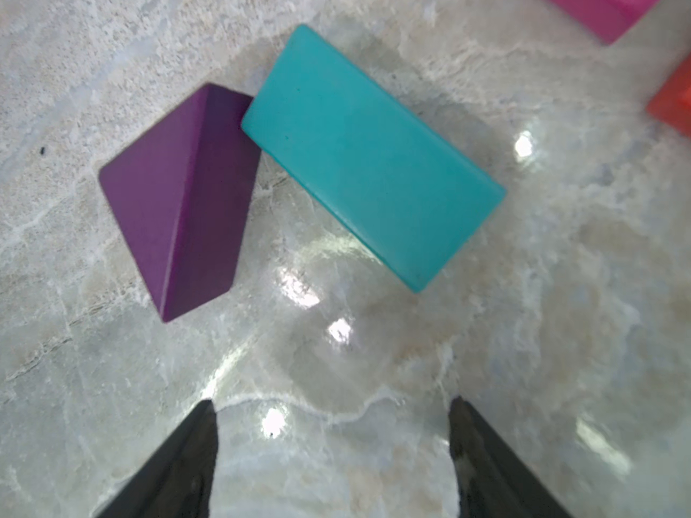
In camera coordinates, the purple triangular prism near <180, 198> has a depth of 8.6 cm.
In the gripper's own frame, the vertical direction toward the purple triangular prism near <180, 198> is up.
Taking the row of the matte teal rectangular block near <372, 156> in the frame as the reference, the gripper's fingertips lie below it.
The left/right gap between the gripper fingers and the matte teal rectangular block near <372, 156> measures 0.7 cm to the right.
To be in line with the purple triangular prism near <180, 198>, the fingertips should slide 3.8 cm to the left.
